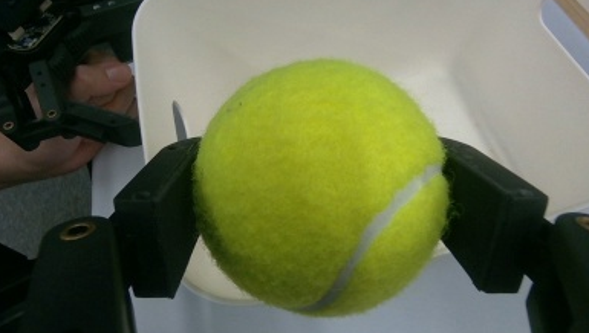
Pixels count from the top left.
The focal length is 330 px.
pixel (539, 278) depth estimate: 70 millimeters.
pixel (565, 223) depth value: 68 millimeters.
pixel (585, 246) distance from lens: 62 millimeters.
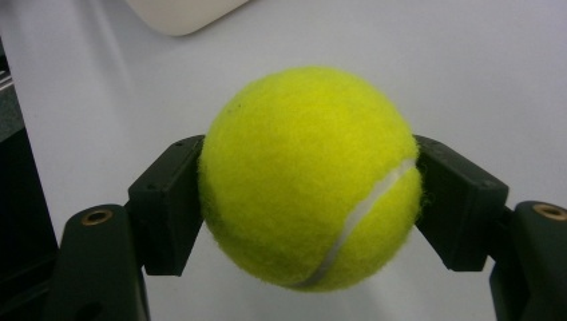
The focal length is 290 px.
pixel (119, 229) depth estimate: 66 millimeters.
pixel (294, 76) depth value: 79 millimeters.
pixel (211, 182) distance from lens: 80 millimeters.
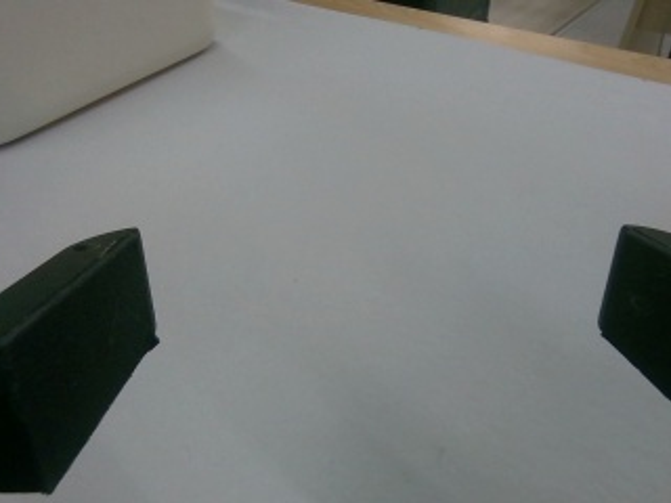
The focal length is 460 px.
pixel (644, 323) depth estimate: 79 millimeters.
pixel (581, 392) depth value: 167 millimeters.
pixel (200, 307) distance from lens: 212 millimeters.
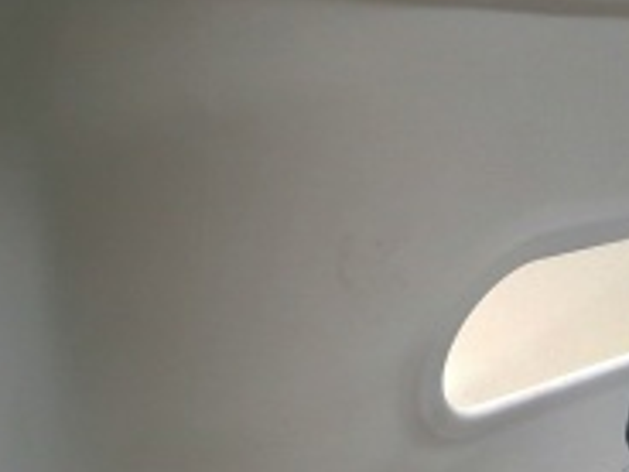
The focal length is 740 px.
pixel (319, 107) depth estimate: 86 millimeters.
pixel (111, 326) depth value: 91 millimeters.
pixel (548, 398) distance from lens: 134 millimeters.
